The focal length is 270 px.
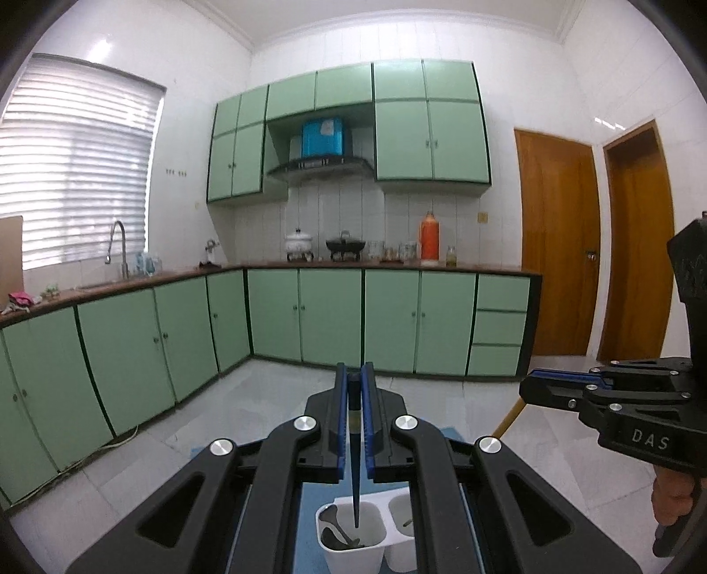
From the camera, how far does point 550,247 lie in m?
1.848

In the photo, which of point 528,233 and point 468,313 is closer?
point 468,313

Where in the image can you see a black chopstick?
[354,468]

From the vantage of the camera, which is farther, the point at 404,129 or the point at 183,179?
the point at 183,179

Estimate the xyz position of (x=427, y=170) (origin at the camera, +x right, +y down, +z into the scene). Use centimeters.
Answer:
(49.4, -86.2, 160.6)

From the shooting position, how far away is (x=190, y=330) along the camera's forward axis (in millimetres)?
1449

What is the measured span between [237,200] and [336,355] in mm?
1625

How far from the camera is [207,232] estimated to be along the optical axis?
218.7cm

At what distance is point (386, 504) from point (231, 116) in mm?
2768

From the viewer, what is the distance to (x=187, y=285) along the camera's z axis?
1.413m

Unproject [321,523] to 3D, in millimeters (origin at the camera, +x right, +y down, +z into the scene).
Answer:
(-36, 243, 218)

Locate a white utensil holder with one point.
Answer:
[349,553]

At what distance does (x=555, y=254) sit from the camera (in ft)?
6.057

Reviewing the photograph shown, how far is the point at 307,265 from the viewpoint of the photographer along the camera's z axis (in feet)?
6.078

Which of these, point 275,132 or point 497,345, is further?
point 275,132

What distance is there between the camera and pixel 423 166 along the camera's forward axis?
160.8cm

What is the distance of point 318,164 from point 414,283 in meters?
1.089

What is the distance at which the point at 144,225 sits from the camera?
150.1 centimetres

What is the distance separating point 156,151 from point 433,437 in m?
2.397

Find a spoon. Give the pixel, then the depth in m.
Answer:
(330, 514), 0.237 m
